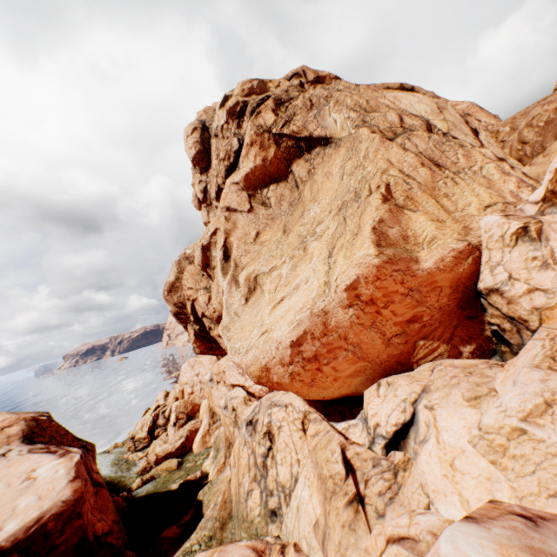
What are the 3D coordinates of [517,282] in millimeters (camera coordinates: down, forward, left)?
(137, 9773, -8384)

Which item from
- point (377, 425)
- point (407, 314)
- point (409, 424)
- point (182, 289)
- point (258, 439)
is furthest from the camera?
point (182, 289)

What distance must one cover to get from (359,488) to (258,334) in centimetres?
639

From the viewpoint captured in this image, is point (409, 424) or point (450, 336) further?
point (450, 336)

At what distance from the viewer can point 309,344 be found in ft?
36.3

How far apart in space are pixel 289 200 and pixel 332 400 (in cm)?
1172

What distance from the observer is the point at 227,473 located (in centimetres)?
1845

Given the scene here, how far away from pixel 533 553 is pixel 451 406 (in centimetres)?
671

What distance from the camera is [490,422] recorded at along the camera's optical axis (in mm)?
6785

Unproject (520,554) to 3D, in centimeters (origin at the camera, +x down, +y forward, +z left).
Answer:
(228, 230, -200)

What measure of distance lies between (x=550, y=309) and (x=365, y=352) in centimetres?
600

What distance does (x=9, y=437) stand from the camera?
1767cm

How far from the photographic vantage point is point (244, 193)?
59.2 ft

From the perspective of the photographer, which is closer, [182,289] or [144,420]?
[182,289]

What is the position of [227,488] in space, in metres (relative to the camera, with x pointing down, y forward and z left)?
(12.02, 15.93, 2.91)

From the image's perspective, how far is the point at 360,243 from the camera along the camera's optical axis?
11.3 m

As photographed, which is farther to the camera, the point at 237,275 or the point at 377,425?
the point at 237,275

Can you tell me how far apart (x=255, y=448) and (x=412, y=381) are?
821 centimetres

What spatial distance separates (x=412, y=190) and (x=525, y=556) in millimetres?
13206

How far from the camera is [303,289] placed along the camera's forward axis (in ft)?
40.4

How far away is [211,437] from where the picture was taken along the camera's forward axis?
37.7 meters

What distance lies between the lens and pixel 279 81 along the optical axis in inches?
891

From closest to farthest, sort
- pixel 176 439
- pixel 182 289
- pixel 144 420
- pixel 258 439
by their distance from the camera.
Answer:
pixel 258 439 → pixel 182 289 → pixel 176 439 → pixel 144 420
